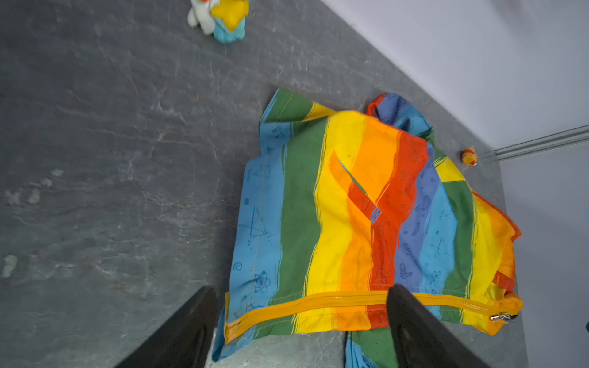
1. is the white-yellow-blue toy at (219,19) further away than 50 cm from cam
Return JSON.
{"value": false}
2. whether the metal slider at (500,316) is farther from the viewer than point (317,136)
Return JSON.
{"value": true}
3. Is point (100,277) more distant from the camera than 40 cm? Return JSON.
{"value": false}
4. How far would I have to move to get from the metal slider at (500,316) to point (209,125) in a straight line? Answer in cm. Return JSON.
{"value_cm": 53.5}
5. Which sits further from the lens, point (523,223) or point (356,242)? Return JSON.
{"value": "point (523,223)"}
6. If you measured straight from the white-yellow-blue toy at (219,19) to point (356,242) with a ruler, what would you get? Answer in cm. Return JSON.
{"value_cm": 29.3}
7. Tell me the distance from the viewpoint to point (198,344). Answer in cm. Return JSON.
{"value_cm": 7.2}
